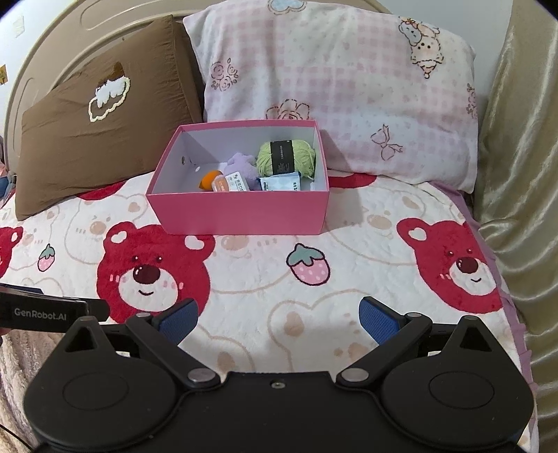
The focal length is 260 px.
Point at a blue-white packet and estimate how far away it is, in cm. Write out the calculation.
Location: (281, 183)
Edge pixels: (259, 181), (300, 181)
Size in the image = 300 − 259 = 41 px
True size ≈ 7.3 cm
Distance = focal length × true size ÷ size in the image = 260 × 7.3 ÷ 41 = 46.3 cm
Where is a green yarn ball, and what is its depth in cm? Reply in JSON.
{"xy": [285, 158], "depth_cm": 46.4}
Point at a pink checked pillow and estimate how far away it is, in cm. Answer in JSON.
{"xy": [341, 91], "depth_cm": 43.9}
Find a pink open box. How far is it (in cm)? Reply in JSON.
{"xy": [240, 212], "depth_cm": 39.0}
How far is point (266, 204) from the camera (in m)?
0.375
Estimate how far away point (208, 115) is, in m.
0.517
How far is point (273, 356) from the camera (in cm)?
31.7
